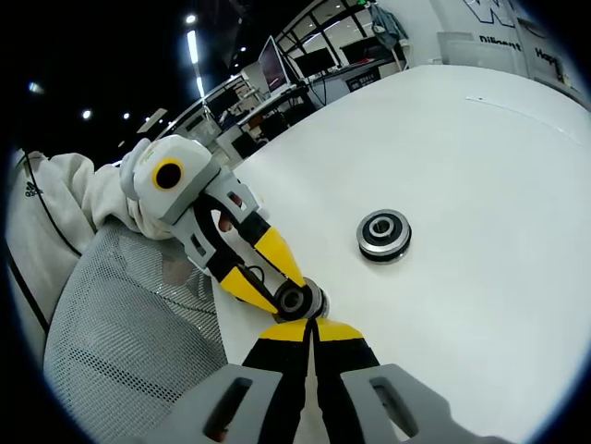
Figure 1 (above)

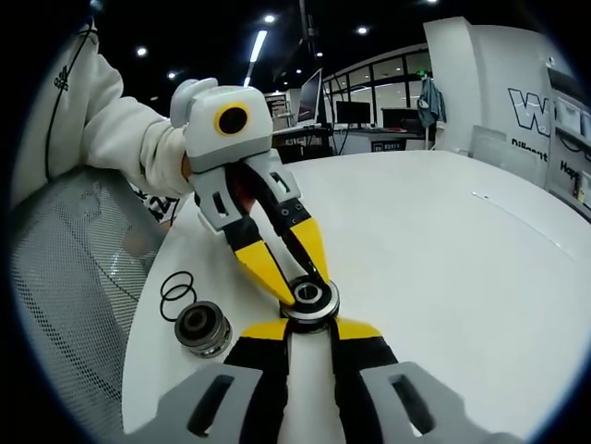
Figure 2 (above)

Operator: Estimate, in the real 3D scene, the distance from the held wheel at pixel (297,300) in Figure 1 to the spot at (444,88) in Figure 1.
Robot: around 58.0cm
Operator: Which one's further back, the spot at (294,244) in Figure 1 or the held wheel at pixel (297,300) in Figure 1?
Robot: the spot at (294,244) in Figure 1
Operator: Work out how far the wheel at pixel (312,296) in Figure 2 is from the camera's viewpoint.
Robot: around 12.6cm
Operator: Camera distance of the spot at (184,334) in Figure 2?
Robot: around 10.1cm
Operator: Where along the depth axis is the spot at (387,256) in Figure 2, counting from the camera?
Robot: around 17.9cm
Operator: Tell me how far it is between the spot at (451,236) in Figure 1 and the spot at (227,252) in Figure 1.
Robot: around 18.6cm
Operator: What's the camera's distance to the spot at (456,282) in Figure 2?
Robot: around 13.1cm
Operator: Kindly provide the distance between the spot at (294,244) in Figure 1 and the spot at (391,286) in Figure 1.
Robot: around 11.0cm
